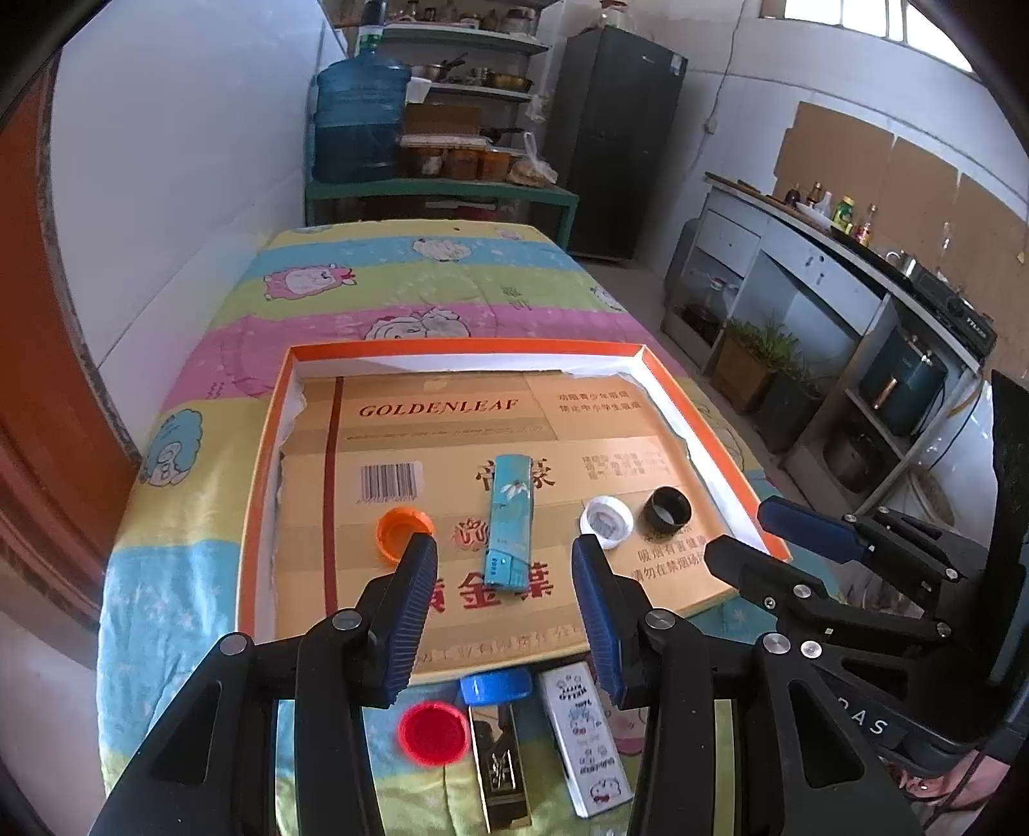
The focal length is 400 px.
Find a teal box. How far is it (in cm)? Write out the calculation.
Position in the image: (510, 529)
Edge pixels: (488, 521), (531, 525)
Span in the image = √((531 − 488)² + (525 − 521)²) = 43 px
Physical span ≈ 2.3 cm
Distance = focal length × physical span / span in the image = 400 × 2.3 / 43 = 21.4 cm
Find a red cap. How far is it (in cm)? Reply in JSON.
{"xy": [433, 734], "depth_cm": 13.4}
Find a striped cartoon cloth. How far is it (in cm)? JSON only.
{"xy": [411, 283], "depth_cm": 42.6}
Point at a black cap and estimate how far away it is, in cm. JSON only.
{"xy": [669, 508], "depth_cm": 23.8}
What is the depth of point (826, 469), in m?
0.982
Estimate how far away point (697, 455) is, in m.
0.282
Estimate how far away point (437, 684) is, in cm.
15.4
